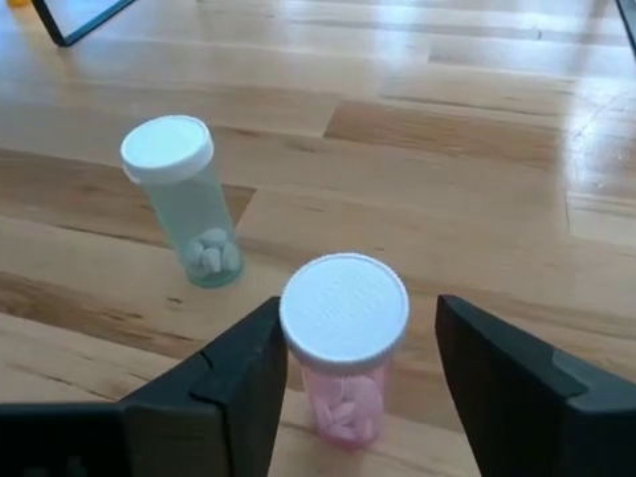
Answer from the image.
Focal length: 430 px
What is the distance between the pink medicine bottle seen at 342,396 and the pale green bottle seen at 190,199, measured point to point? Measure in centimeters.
Estimated: 8 centimeters.
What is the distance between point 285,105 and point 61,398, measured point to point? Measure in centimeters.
Estimated: 18 centimeters.
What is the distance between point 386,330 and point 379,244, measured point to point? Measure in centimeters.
Estimated: 10 centimeters.
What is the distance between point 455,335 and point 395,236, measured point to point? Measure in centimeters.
Estimated: 9 centimeters.
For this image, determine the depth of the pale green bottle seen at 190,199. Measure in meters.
Approximately 0.13 meters.
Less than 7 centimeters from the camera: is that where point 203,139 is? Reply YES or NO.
NO
